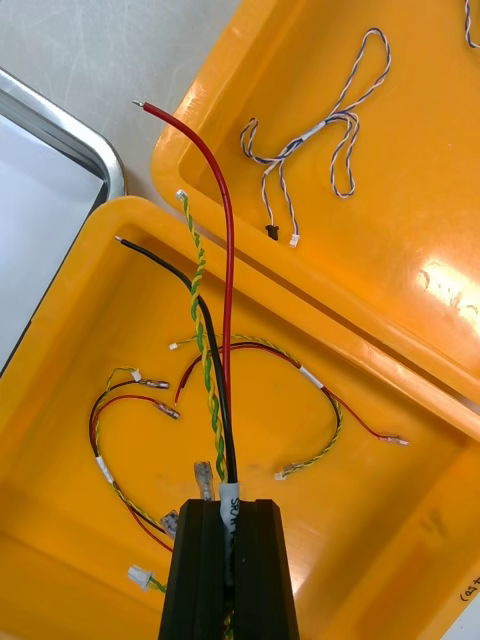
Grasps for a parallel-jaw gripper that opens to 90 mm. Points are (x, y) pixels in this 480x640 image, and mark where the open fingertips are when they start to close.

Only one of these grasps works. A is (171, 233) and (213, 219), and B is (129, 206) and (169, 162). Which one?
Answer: A

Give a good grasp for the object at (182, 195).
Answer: [[170, 235], [216, 221]]

